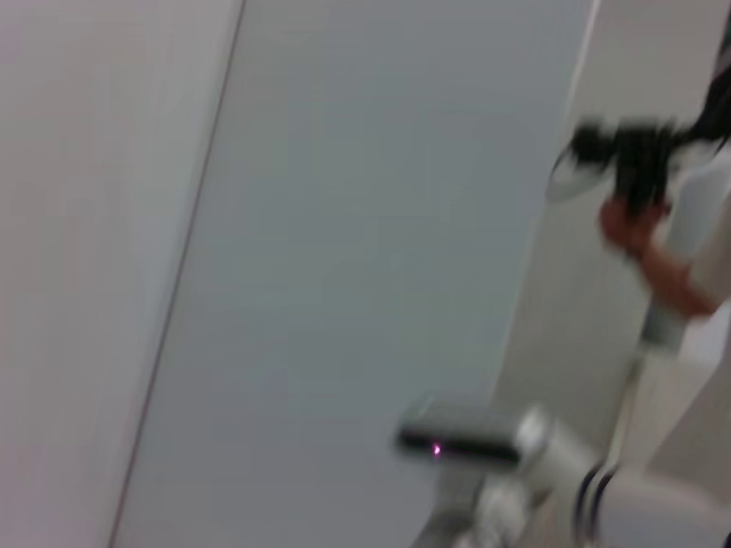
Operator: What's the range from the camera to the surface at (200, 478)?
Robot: 84.5 cm
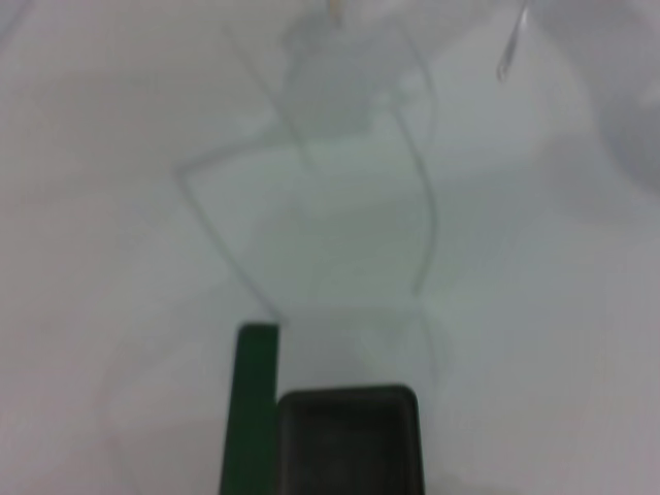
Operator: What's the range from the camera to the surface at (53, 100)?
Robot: 50.2 cm
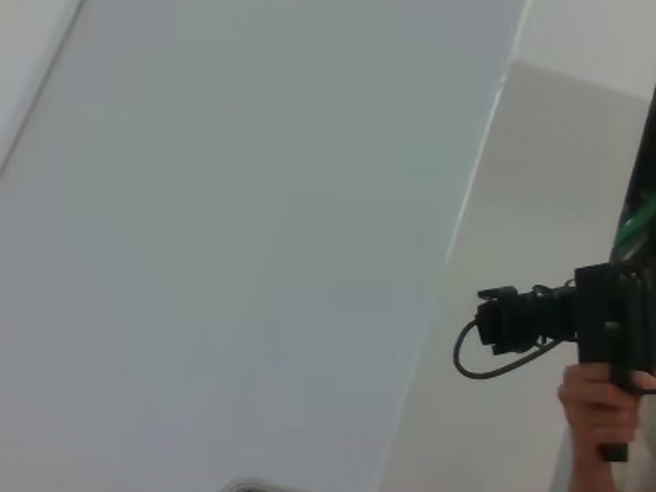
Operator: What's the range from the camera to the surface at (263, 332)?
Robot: 83.4 cm
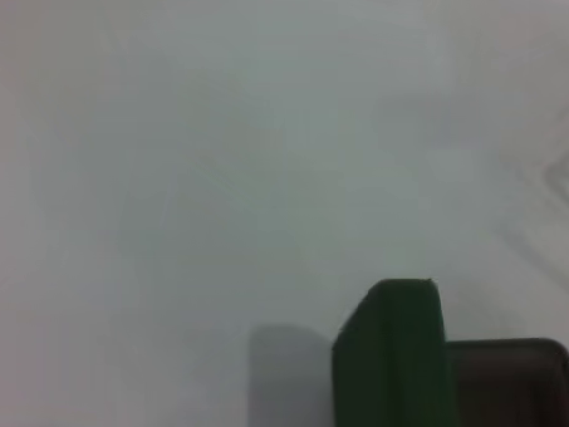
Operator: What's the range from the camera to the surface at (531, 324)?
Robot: 29.6 cm
